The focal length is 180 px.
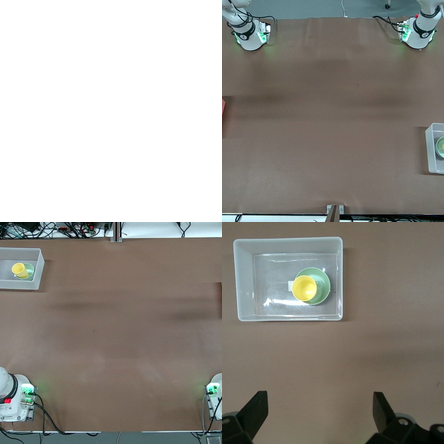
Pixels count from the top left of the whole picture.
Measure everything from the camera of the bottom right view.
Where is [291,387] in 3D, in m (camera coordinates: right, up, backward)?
(-0.153, -0.205, -0.665)

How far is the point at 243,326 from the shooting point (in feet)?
2.108

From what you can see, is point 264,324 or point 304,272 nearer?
point 304,272

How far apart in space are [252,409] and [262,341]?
562mm

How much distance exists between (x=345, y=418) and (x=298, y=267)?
1.901 feet

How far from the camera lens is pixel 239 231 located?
609 millimetres

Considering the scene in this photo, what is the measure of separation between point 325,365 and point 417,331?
35.1 centimetres

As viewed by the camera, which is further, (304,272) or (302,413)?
(302,413)

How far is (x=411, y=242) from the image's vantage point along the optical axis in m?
0.607

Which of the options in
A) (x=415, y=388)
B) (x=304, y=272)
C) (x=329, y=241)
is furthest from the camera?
(x=415, y=388)

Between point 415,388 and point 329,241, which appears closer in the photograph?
point 329,241

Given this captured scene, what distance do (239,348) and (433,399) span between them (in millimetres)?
745

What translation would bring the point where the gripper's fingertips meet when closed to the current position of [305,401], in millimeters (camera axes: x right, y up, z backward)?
(-92, -195, -507)

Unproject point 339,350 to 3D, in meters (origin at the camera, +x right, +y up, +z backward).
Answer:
(0.022, -0.065, -0.649)

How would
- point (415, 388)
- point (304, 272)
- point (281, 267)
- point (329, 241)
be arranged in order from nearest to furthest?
1. point (329, 241)
2. point (304, 272)
3. point (281, 267)
4. point (415, 388)

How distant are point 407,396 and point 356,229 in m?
0.623

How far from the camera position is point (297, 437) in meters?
0.687

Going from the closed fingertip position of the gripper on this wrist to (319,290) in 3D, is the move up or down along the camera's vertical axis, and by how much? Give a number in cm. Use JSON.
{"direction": "up", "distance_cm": 19.8}

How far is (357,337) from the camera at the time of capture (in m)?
0.643

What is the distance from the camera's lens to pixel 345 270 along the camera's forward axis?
620 millimetres

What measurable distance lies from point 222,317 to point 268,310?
0.171m

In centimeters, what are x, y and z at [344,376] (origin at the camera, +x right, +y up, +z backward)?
(4.3, -16.1, -65.9)

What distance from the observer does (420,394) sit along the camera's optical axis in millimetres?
663

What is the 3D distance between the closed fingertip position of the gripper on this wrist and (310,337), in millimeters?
489

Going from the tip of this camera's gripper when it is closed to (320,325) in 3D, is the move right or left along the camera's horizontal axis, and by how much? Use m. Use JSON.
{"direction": "left", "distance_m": 0.032}

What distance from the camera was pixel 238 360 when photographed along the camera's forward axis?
0.656 m

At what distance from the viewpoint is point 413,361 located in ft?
2.133
